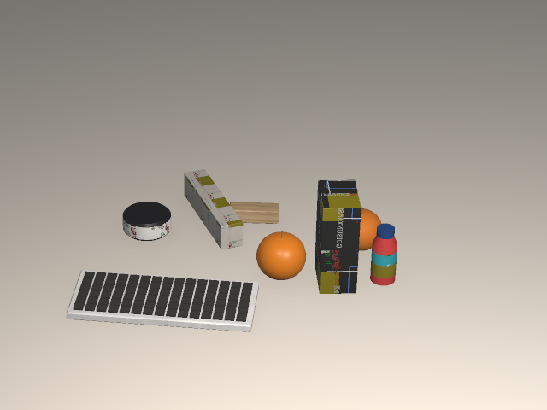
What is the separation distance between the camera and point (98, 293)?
2.83m

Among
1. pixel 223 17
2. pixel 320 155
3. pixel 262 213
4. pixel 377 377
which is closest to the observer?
pixel 377 377

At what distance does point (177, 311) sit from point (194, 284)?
8.0cm

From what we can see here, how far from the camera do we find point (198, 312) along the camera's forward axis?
2793 mm

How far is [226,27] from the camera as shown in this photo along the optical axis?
377.0 cm

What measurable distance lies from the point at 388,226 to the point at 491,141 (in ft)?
1.81

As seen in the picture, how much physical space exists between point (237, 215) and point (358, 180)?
0.31 metres

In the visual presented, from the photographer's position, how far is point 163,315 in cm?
278.5

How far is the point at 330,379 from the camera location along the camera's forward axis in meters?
2.67

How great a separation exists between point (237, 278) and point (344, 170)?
424 millimetres

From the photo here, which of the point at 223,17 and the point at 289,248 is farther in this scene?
the point at 223,17

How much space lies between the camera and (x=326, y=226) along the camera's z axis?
9.215 feet

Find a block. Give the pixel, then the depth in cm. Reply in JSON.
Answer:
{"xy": [256, 212], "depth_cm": 305.4}

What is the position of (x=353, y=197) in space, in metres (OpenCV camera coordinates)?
(0.131, -0.012, 2.822)

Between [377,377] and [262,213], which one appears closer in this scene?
[377,377]

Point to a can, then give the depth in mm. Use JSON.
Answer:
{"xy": [146, 220], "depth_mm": 2999}

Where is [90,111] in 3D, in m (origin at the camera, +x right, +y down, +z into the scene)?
(-0.364, -0.186, 3.419)

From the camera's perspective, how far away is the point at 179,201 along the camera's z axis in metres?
3.13

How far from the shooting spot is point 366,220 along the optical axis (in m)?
2.96
